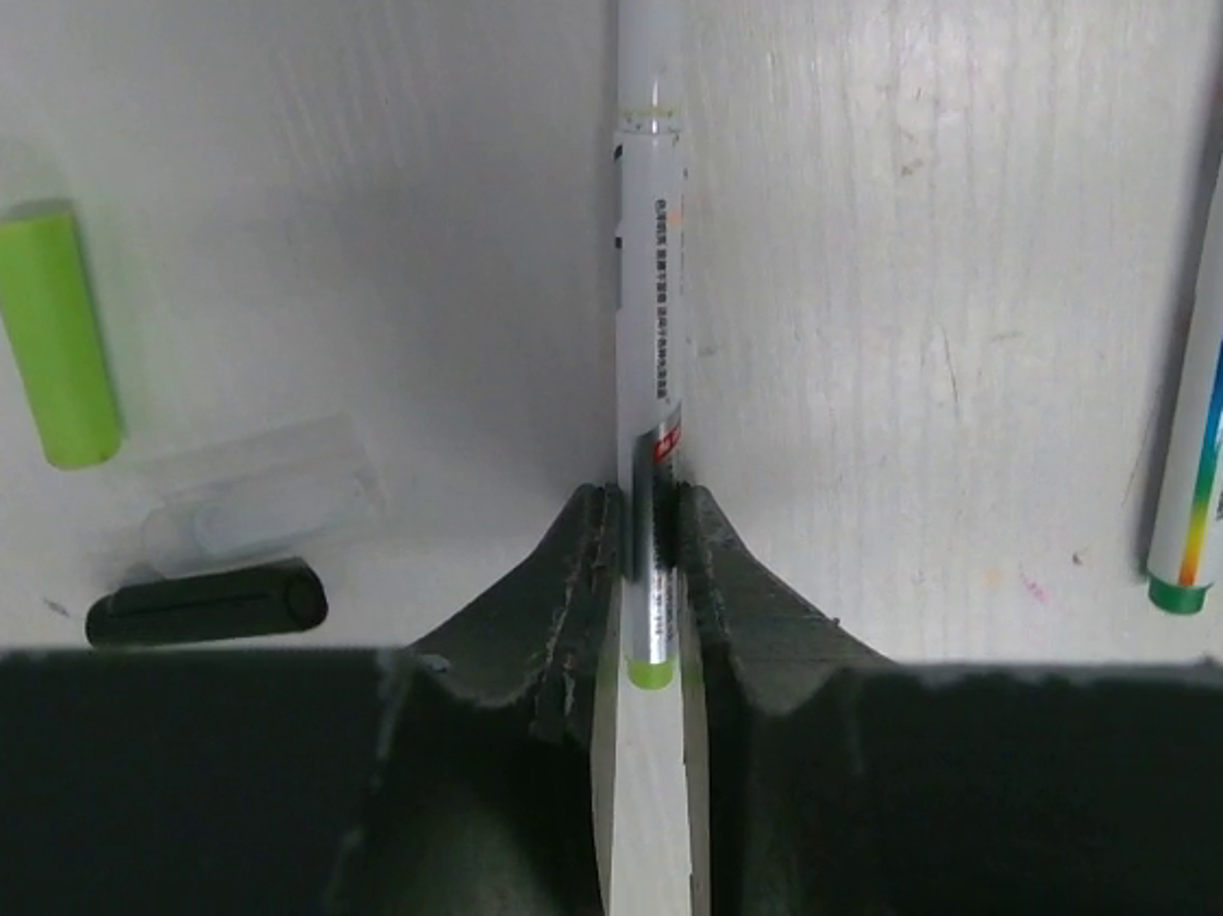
(1) Turn the image upside down: which of the lime green cap located at column 33, row 264 or the green tube cap located at column 1169, row 599 would now appear lower?
Solution: The lime green cap.
(2) Seen from the camera, does reaching the green tube cap located at column 1169, row 599 from its right put the hand between the lime green cap located at column 33, row 264 and the green tube cap located at column 1169, row 599?
Solution: No.
(3) If the image is split into two equal columns numbered 0 and 1 from the left, which holds the green tube cap located at column 1169, row 599, column 0 or column 1?
Solution: Column 1.
